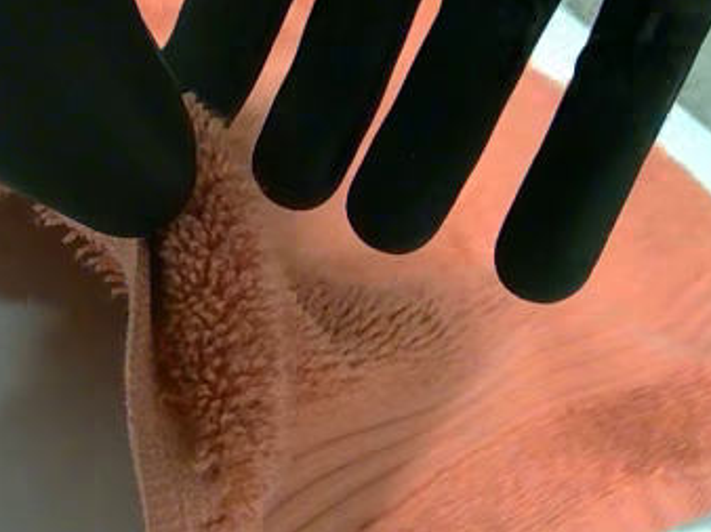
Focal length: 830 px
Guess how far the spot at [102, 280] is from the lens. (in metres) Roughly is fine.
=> 0.19m from the camera.
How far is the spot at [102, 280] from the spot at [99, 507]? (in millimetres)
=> It's about 55mm.
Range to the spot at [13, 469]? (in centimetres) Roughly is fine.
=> 15cm from the camera.
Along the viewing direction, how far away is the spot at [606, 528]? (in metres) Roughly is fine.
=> Somewhere near 0.22m.
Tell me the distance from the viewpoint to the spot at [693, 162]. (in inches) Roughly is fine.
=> Its depth is about 22in.
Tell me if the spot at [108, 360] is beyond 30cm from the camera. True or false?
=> False.
